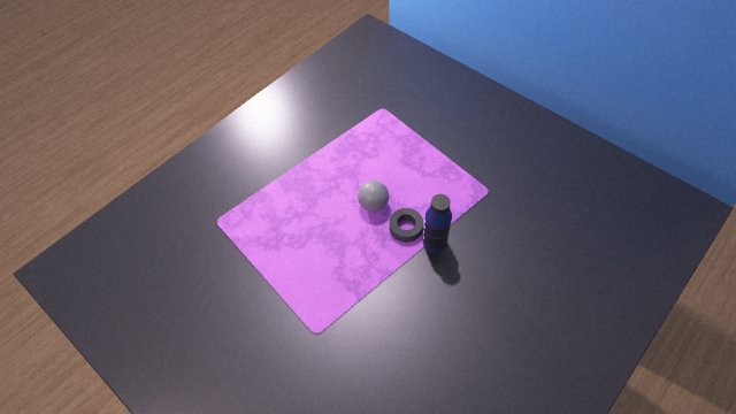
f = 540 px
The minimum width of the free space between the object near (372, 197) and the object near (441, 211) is 0.083 meters.
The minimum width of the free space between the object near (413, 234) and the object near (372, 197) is 0.018 meters.
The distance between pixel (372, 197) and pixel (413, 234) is 0.096 meters.
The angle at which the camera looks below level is 56°.
